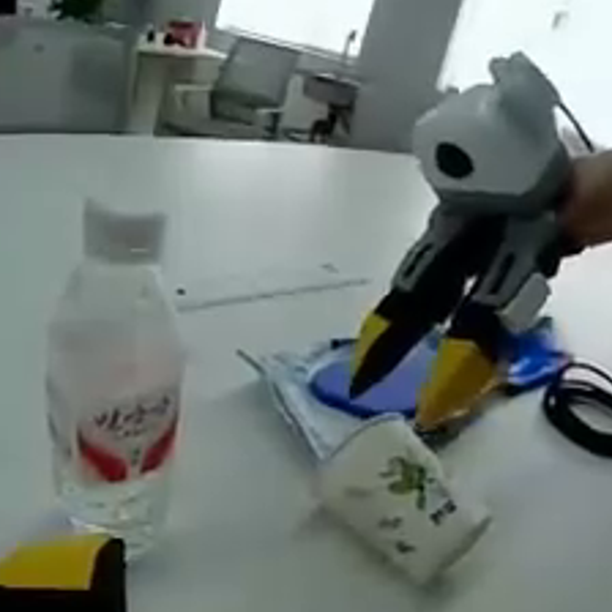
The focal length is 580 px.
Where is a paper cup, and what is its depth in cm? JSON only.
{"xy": [386, 484], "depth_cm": 28.2}
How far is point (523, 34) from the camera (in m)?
2.661
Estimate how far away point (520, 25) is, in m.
2.662
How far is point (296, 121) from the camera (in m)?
3.258
